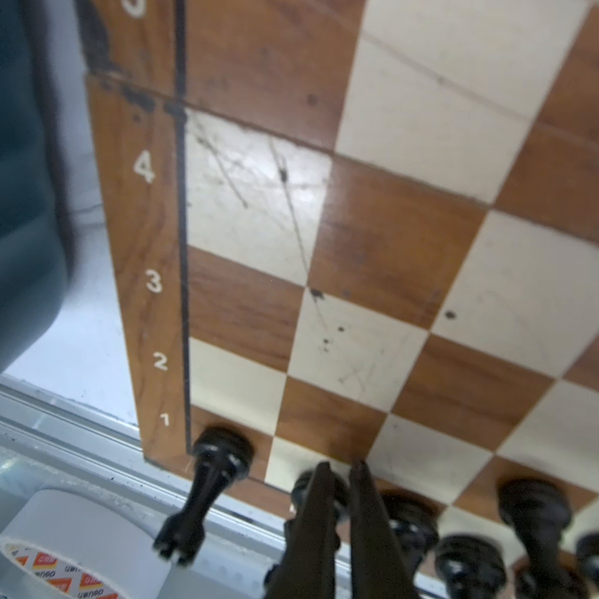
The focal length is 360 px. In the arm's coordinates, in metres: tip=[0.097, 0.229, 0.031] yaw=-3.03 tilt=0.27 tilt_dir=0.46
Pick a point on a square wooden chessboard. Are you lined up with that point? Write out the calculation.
Square wooden chessboard: at (485, 210)
Spot straight below the gripper: (340, 462)
Gap right in the picture ≈ 0.023 m
Gap up in the picture ≈ 0.072 m
Picture right, in the arm's axes = (cos(yaw), sin(yaw)) = (cos(-3.03), sin(-3.03)) = (-0.994, -0.111)
Picture up, in the arm's axes = (-sin(yaw), cos(yaw)) = (0.111, -0.994)
Move = gap right × picture right + gap up × picture up = 0.023 × (-0.994, -0.111) + 0.072 × (0.111, -0.994) = (-0.015, -0.074) m
Goal = tip + move = (0.097, 0.229) + (-0.015, -0.074) = (0.082, 0.155) m
Length of the move = √((-0.015)² + (-0.074)²) = 0.076 m
Lined up (within 0.02 m)? 0.076 ≥ 0.02, so no
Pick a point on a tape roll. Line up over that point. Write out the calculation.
Tape roll: at (68, 540)
Spot straight below the gripper: (340, 462)
Gap right in the picture ≈ -0.145 m
Gap up in the picture ≈ -0.114 m
Picture right, in the arm's axes = (cos(yaw), sin(yaw)) = (cos(-3.03), sin(-3.03)) = (-0.994, -0.111)
Picture up, in the arm's axes = (-sin(yaw), cos(yaw)) = (0.111, -0.994)
Move = gap right × picture right + gap up × picture up = -0.145 × (-0.994, -0.111) + (-0.114) × (0.111, -0.994) = (0.131, 0.129) m
Goal = tip + move = (0.097, 0.229) + (0.131, 0.129) = (0.228, 0.358) m
Length of the move = √(0.131² + 0.129²) = 0.184 m
Lined up to begin with (within 0.02 m)? 0.184 ≥ 0.02, so no
